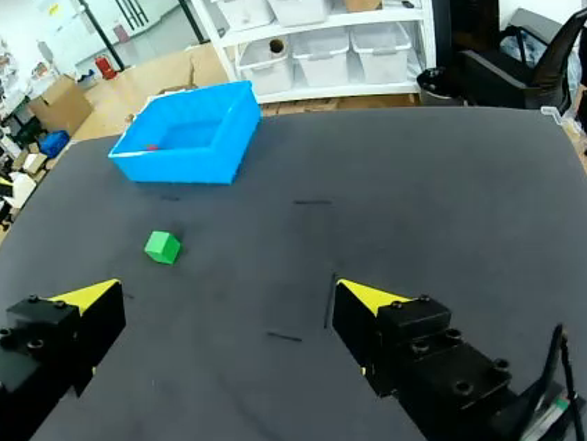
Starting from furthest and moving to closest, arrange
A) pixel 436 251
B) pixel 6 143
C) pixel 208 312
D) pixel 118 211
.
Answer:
1. pixel 6 143
2. pixel 118 211
3. pixel 208 312
4. pixel 436 251

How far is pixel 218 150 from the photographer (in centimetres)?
36.1

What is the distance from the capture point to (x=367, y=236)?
0.308m

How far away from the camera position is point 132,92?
8.288 ft

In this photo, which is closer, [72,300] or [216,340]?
[72,300]

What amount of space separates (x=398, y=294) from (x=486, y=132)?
266 mm

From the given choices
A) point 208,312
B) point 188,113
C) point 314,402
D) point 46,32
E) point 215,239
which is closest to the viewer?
point 314,402

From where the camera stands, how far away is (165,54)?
118.62 inches

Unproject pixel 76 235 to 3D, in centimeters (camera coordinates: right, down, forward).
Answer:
(-38.6, 3.9, 42.5)

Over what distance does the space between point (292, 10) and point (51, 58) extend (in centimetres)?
446.7

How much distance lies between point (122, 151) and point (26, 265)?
33.3 centimetres

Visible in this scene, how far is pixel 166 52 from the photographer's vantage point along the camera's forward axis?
3.092m

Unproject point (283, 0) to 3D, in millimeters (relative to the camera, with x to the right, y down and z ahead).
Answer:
(-4, -960, 1032)

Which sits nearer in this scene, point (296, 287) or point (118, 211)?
point (296, 287)

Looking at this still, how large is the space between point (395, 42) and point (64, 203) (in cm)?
155.0

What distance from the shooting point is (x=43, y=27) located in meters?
2.618

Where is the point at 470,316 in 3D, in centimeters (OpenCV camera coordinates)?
(16.8, 9.3, 22.8)

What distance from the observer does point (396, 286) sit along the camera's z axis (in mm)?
268

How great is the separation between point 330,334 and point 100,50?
185.16 inches

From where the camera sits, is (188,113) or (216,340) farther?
(188,113)

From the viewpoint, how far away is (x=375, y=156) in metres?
0.368

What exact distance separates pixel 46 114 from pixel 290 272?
357.9 cm

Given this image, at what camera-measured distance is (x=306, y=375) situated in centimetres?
24.1
